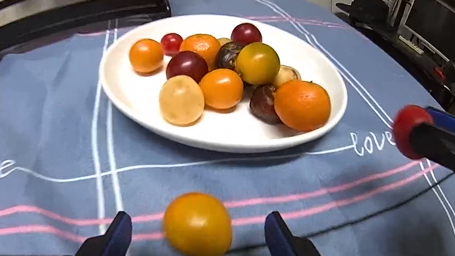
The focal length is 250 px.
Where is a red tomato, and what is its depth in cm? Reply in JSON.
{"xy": [407, 123], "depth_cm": 9.7}
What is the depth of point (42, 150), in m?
0.184
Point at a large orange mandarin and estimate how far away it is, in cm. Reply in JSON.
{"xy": [302, 103], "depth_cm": 16.0}
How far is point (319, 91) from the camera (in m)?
0.161
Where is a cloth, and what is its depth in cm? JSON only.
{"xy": [29, 167], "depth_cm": 16.5}
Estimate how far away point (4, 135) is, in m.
0.189
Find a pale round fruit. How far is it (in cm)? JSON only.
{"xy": [180, 95], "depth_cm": 18.4}
